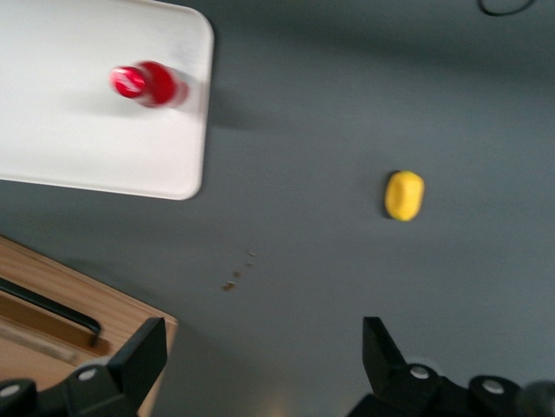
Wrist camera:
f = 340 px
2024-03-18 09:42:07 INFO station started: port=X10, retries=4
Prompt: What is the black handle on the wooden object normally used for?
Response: Pulling it open

Prompt: Judging from the image, how far is the spot at (17, 173) from the tray at (79, 140) in mm? No need to be exact.
Response: 105 millimeters

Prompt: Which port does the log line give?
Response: The log line gives the port as X10.

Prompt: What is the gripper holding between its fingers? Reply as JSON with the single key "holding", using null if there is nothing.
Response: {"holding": null}

Prompt: What's farther from the viewpoint: the spot at (146, 25) or the spot at (410, 327)?
Response: the spot at (410, 327)

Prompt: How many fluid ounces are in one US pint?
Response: 16 US fluid ounces

Prompt: Say the depth of the tray at (79, 140). Answer in mm. No need to be exact.
Response: 482 millimeters

Prompt: Depth check: which is nearer the camera, the spot at (460, 115) or the spot at (33, 84)?
Response: the spot at (33, 84)

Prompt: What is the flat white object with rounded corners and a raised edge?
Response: A tray

